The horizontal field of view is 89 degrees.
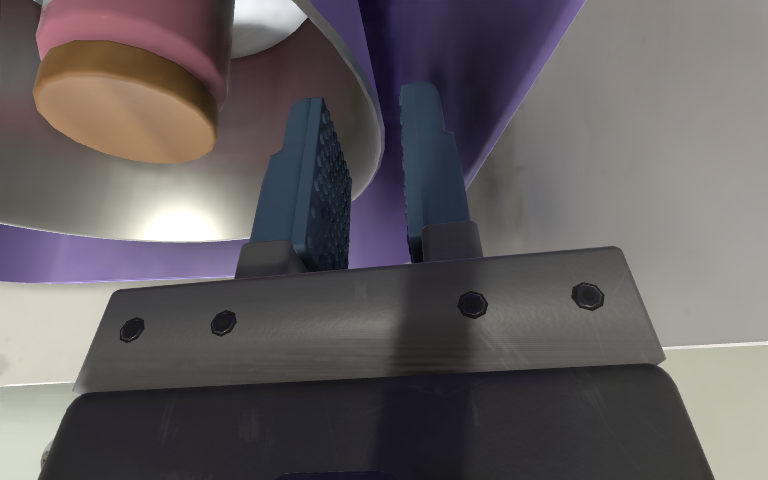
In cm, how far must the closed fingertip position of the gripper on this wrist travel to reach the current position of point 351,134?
6.1

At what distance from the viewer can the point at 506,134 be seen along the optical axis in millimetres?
279

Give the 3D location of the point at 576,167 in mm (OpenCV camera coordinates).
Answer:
(100, -38, 202)

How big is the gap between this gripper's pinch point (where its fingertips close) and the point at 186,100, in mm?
83

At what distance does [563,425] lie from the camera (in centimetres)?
5.2

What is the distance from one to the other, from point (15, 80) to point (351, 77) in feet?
0.579

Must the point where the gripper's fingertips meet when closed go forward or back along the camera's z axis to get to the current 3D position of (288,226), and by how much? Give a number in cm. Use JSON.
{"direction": "back", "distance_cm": 4.0}

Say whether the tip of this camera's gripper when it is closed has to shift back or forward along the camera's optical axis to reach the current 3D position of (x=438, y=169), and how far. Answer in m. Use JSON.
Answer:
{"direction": "back", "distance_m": 0.038}

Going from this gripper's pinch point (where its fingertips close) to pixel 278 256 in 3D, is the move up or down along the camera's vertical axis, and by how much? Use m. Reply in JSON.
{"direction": "down", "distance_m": 0.036}

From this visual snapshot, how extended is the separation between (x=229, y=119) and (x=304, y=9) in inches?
7.22

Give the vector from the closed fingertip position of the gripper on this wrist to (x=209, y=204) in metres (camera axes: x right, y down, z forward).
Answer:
(-0.104, 0.011, 0.113)

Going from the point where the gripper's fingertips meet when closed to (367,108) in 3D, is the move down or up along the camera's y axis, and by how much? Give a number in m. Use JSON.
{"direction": "up", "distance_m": 0.019}

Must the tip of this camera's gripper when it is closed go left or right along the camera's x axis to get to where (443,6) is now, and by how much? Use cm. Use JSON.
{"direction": "right", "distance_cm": 2.5}

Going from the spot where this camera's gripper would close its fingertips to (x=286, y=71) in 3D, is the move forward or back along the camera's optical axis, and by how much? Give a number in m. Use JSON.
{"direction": "forward", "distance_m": 0.113}

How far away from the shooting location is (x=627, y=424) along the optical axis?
0.050m

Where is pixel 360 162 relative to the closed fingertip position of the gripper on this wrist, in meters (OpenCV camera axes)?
(-0.007, -0.002, 0.049)

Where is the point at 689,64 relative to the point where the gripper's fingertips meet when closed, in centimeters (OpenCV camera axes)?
(10.8, -2.7, 0.6)

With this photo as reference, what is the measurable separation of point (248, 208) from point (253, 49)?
10.5 centimetres

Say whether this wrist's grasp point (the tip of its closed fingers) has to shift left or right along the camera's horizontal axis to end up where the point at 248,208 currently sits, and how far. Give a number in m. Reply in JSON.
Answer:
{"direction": "left", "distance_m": 0.079}

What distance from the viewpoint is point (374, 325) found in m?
0.064
